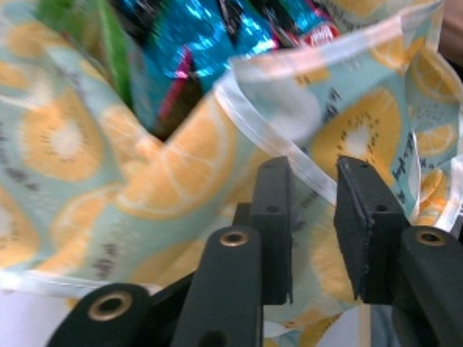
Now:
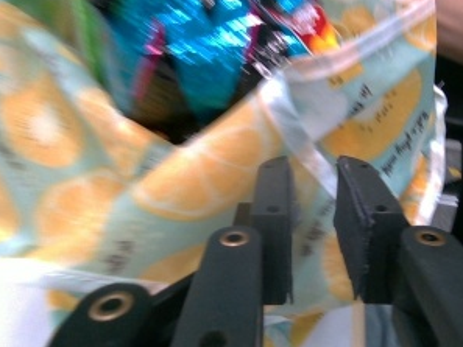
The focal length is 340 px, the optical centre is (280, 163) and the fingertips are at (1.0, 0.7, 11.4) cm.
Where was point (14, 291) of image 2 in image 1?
[26, 301]
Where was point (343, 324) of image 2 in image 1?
[350, 334]
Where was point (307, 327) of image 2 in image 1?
[316, 337]
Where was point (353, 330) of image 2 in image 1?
[359, 340]
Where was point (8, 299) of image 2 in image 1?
[21, 306]
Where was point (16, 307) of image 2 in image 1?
[26, 316]
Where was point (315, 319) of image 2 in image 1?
[323, 329]
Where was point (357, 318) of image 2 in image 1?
[364, 328]
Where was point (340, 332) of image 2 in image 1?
[347, 342]
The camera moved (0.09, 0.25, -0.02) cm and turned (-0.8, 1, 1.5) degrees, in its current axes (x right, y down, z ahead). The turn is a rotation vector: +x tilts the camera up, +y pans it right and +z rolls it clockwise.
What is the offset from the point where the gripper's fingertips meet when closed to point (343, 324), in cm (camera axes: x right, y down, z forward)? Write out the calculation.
Same point in image 1: (350, 334)
Lens distortion: small
With the camera's turn undone = (350, 334) rotated by (0.8, -1, -1.5) degrees = (348, 326)
Shift in x = 348 - 343 = 5 px, too small to triangulate
Depth by eye ≈ 19.7 cm
Right of the camera = (x - centre x) × depth / focal length = (343 - 280) × 19.7 / 340 = 3.7 cm
Down from the camera = (y - centre y) × depth / focal length = (324 - 163) × 19.7 / 340 = 9.3 cm
From the fingertips = (right, down, depth) - fingertips = (3.7, 9.3, 19.7) - (1.0, 0.7, 11.4) = (2.7, 8.6, 8.3) cm
If I closed now, would that point be between the fingertips? no
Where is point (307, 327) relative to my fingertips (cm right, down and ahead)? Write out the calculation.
Same point in image 1: (316, 337)
Lens distortion: small
With the camera's turn undone = (316, 337) rotated by (0.8, -1, -1.5) degrees = (314, 330)
Shift in x = 314 - 307 = 7 px, too small to triangulate
Depth by eye ≈ 18.8 cm
Right of the camera = (x - centre x) × depth / focal length = (307 - 280) × 18.8 / 340 = 1.5 cm
Down from the camera = (y - centre y) × depth / focal length = (327 - 163) × 18.8 / 340 = 9.1 cm
From the fingertips = (right, down, depth) - fingertips = (1.5, 9.1, 18.8) - (1.0, 0.7, 11.4) = (0.5, 8.4, 7.4) cm
If I closed now, would that point be between the fingertips? no
